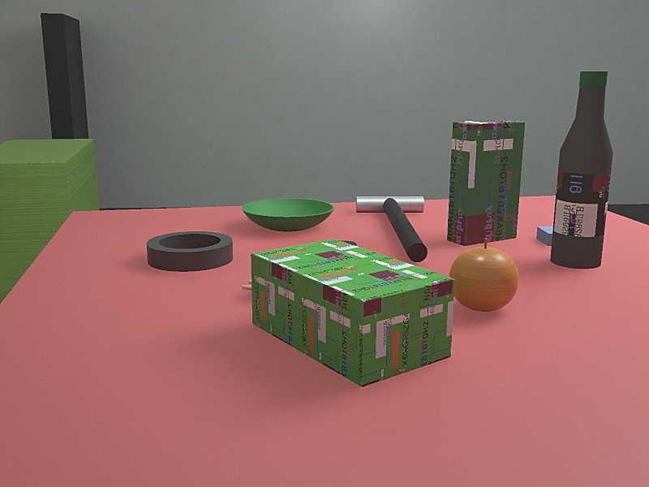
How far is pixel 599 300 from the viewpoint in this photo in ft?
2.377

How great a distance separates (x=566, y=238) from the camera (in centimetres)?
83.6

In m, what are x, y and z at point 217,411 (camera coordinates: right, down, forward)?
(-0.075, 0.119, 0.490)

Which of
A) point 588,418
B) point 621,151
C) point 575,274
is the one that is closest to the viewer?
point 588,418

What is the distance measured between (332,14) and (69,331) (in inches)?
146.23

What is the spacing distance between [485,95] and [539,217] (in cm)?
329.0

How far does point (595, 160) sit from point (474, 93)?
11.689 ft

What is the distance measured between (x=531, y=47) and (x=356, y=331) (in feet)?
13.268

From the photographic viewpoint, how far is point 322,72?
13.568 ft

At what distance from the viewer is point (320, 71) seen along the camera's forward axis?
4.133 meters

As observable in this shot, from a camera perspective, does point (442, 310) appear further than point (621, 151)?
No

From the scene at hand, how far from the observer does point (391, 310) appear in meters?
0.529

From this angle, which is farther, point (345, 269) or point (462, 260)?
point (462, 260)

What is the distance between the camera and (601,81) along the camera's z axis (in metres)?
0.797

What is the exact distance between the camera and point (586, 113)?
807mm

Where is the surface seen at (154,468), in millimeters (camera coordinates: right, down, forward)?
(-103, 137, 421)

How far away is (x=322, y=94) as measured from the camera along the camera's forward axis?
4.168 metres
